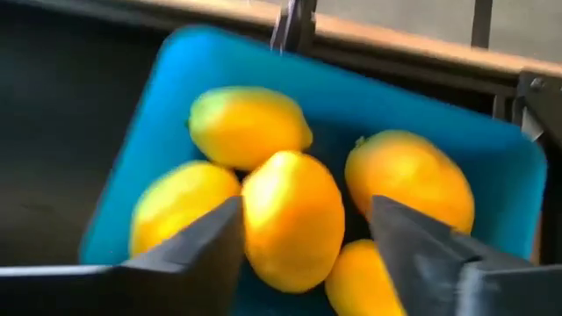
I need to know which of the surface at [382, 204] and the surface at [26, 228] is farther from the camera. That's the surface at [26, 228].
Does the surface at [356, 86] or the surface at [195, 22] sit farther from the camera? The surface at [195, 22] lies farther out.
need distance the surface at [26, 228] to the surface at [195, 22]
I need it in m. The distance is about 0.179 meters.
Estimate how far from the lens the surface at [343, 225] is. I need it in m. Estimated at 0.143 meters.
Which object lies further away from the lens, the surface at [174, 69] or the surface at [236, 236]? The more distant is the surface at [174, 69].
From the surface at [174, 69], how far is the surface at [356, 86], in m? I'd say 0.095 meters.
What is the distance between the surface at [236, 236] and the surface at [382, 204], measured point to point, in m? approx 0.049 meters
